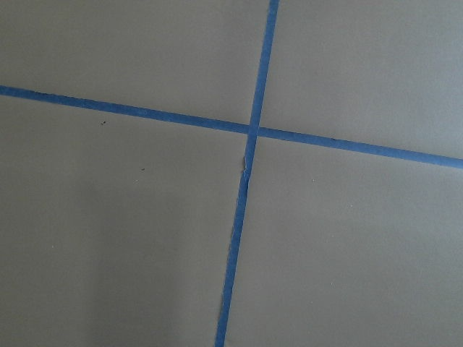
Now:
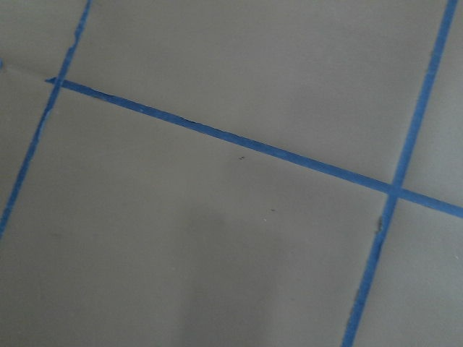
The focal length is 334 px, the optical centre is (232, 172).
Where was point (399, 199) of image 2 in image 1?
[258, 138]
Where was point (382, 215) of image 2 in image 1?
[245, 155]
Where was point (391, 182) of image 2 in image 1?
[249, 123]
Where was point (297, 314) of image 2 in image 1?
[182, 261]
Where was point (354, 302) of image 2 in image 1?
[232, 239]
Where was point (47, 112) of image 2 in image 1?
out of view
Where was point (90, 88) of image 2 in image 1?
out of view
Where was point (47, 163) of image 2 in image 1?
out of view
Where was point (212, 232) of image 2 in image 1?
[87, 202]
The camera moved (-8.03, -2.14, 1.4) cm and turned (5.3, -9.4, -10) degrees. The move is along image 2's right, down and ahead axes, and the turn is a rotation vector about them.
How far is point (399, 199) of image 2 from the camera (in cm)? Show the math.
In image 1: (258, 138)
Lens distortion: small
With the camera's turn undone = (258, 138) rotated by (-5.3, 9.4, 10) degrees = (317, 178)
Disparity in x = 317 - 399 = -82 px
Pixels from centre = 317 - 232 = 85 px
Depth = (focal length * move right - pixels from centre * move ahead) / disparity = (334 * (-8.03) - 85 * 1.4) / (-82) = (-2682.02 - 119) / (-82) = -2801.02 / (-82) = 34.2 cm
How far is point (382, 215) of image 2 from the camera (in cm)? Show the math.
In image 1: (245, 155)
Lens distortion: small
With the camera's turn undone = (245, 155) rotated by (-5.3, 9.4, 10) degrees = (301, 193)
Disparity in x = 301 - 382 = -81 px
Pixels from centre = 301 - 232 = 69 px
Depth = (focal length * move right - pixels from centre * move ahead) / disparity = (334 * (-8.03) - 69 * 1.4) / (-81) = (-2682.02 - 96.6) / (-81) = -2778.62 / (-81) = 34.3 cm
